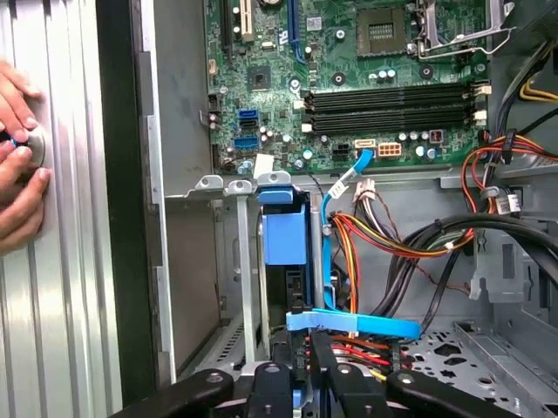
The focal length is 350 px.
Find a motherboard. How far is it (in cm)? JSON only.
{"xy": [318, 82], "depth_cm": 31.1}
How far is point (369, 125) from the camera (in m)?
0.302
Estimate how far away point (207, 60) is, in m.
0.323
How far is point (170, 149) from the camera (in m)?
0.247
